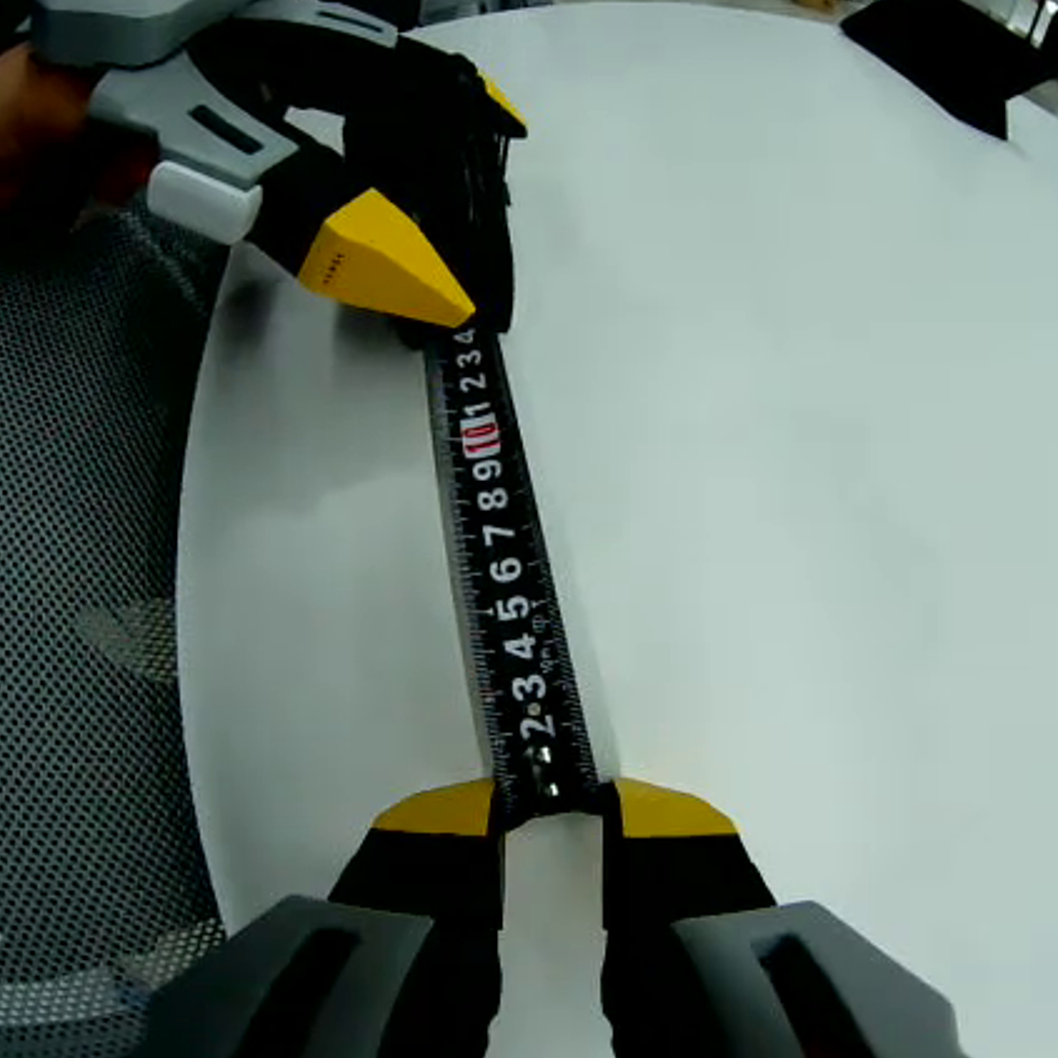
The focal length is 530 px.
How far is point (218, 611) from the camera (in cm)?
14.3
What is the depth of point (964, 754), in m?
0.114
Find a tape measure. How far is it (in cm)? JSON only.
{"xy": [513, 639], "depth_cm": 12.2}
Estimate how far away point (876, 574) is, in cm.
13.4
